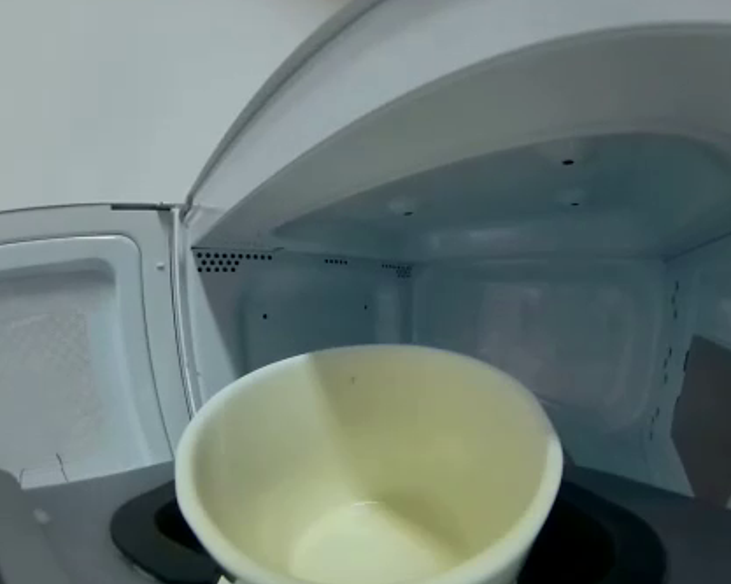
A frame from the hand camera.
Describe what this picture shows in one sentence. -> An empty, pale yellowish cup or bowl is held in front of an open white microwave with its door swung out to the left.
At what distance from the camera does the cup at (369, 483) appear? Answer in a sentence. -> That's 3.9 inches.
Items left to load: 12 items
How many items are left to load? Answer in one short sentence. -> There are 12 items left to load.
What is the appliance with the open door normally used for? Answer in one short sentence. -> It is normally used to heat food and drinks.
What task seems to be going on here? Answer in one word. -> Microwaving
